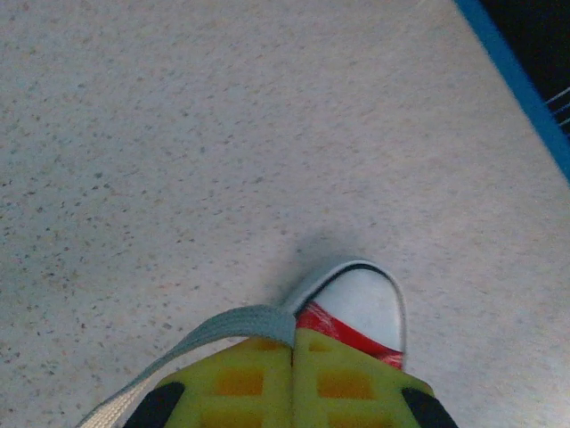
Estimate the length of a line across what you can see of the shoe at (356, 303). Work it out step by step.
Real size ≈ 7.0 cm
Edges: (302, 282), (404, 323)
Size in pixels = √((404 - 302)² + (323 - 282)²) = 110 px
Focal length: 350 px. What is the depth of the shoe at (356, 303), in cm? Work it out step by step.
Distance from the camera = focal length × real size / size in pixels = 350 × 7.0 / 110 = 22.3 cm
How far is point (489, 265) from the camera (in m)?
0.326
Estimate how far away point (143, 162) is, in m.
0.235
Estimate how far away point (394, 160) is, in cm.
32.6
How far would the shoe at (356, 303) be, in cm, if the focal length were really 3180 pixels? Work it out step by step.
Distance from the camera = focal length × real size / size in pixels = 3180 × 7.0 / 110 = 202.4 cm
